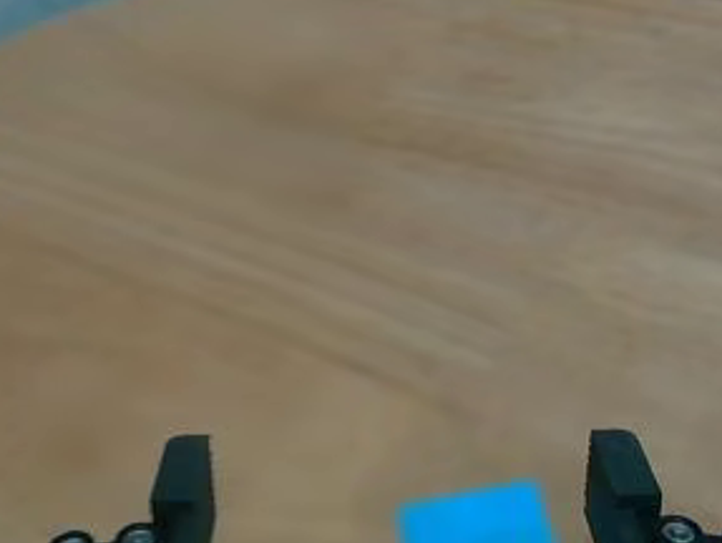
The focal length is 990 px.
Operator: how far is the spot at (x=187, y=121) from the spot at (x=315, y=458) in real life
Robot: 14.8 cm
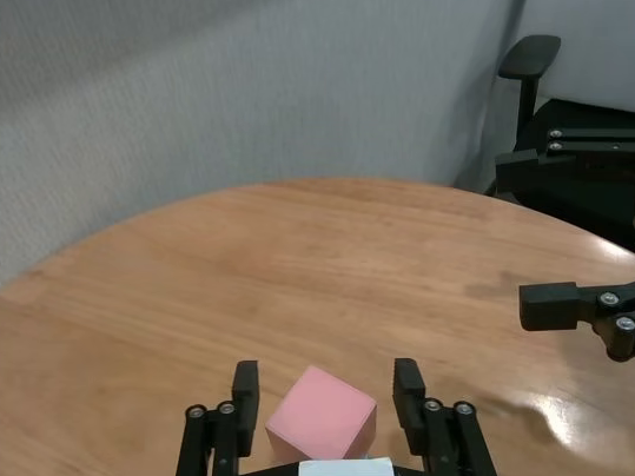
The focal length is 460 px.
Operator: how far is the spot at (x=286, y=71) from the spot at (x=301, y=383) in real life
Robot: 46.2 cm
